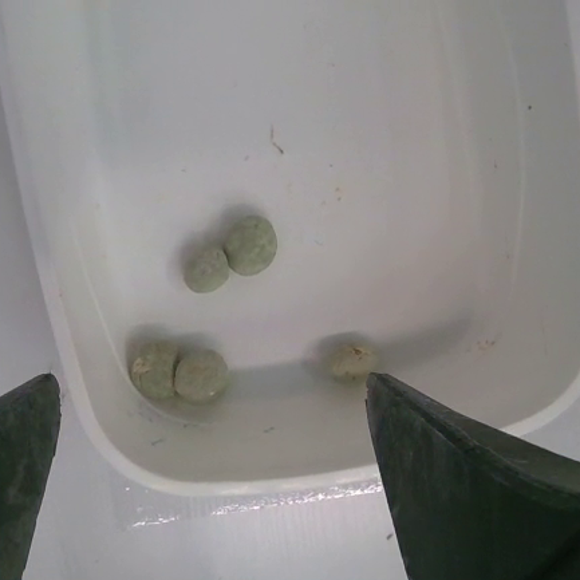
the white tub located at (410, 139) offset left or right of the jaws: Right 12.3 centimetres.
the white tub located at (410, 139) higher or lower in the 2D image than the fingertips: Higher.
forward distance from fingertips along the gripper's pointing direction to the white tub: 21.3 centimetres.
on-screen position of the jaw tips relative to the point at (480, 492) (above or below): Above.
